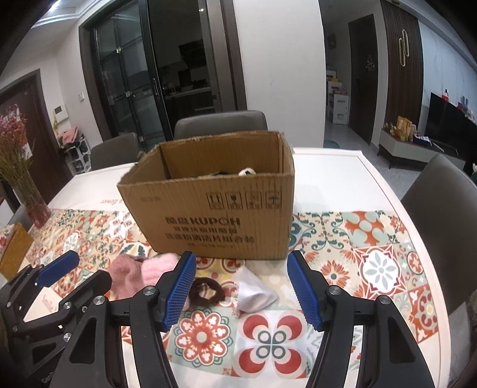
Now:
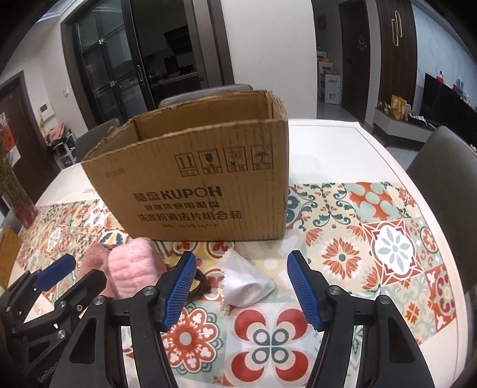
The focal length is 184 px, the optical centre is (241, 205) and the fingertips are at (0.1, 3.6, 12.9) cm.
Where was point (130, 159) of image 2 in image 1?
[167, 191]
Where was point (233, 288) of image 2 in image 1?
[244, 296]
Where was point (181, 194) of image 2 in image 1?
[207, 221]
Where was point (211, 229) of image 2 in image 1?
[227, 249]
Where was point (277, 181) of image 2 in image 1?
[284, 217]
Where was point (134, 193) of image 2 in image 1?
[166, 217]
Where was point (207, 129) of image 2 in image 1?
[234, 178]
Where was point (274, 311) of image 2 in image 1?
[275, 317]
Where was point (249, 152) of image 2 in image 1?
[264, 196]
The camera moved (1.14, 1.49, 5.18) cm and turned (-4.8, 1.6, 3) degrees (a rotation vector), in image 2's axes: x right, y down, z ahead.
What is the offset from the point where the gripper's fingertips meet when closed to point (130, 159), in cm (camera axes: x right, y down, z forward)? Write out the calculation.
In image 1: (167, 191)
Lens distortion: too large to triangulate
Estimated depth: about 14.7 cm
Right of the camera: about -10.5 cm
Down from the camera: about -4.4 cm
From the fingertips = (right, down, depth) - fingertips = (-10.5, -4.4, 14.7) - (0.1, 3.6, 12.9) = (-10.6, -8.0, 1.8) cm
Between the fingers? no
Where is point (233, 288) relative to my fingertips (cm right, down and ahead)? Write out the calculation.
In image 1: (244, 296)
Lens distortion: too large to triangulate
Estimated depth: about 15.9 cm
Right of the camera: about -0.8 cm
Down from the camera: about 7.7 cm
From the fingertips = (right, down, depth) - fingertips = (-0.8, 7.7, 15.9) - (0.1, 3.6, 12.9) = (-0.9, 4.1, 3.0) cm
Between the fingers? no
